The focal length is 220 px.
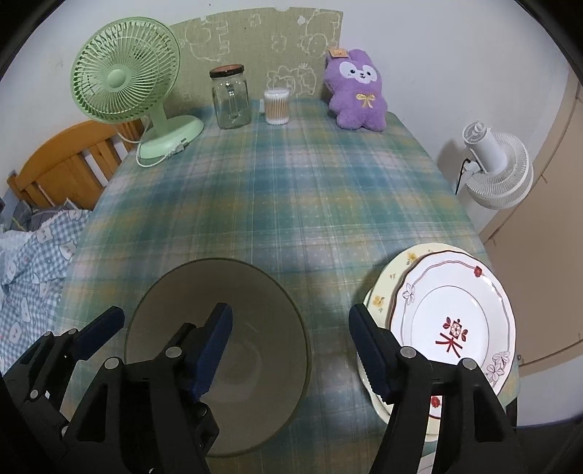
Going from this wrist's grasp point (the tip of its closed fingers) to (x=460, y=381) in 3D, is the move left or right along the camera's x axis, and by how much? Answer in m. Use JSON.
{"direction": "right", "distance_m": 0.060}

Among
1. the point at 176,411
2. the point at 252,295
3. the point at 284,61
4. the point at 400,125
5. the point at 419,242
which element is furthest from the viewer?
the point at 400,125

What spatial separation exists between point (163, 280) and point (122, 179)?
0.380 m

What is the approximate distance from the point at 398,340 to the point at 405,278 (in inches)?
2.32

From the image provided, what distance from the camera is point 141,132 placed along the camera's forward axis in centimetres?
48.6

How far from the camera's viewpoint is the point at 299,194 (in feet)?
1.041

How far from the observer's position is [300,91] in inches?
18.90

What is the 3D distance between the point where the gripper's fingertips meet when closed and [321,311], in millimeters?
107

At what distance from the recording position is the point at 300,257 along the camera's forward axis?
26.2 cm

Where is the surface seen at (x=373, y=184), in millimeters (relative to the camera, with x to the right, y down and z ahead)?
(133, -104, 331)

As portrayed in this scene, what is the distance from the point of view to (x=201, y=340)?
81 millimetres

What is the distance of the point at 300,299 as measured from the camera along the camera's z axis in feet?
0.771

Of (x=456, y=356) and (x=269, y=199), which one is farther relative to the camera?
(x=269, y=199)

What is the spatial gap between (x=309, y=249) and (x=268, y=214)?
0.074 m

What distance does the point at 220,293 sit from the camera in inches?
5.42

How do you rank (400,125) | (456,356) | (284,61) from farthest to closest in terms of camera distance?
1. (400,125)
2. (284,61)
3. (456,356)

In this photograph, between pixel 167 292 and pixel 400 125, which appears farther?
pixel 400 125

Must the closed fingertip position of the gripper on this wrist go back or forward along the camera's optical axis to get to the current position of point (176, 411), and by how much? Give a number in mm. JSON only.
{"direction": "back", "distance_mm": 83}

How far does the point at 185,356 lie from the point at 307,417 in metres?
0.165

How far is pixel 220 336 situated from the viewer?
9.5cm

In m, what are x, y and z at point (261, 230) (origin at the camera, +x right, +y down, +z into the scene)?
(-0.036, -0.024, 0.283)

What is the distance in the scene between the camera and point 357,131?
42.6cm

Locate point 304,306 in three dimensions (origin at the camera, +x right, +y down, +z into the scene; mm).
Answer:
(15, 60, 231)

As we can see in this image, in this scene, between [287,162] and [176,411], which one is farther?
[287,162]

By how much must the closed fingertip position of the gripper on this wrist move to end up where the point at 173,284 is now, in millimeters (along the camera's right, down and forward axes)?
(-83, -12, 12)

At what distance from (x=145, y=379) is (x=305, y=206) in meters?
0.278

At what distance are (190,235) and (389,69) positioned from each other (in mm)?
618
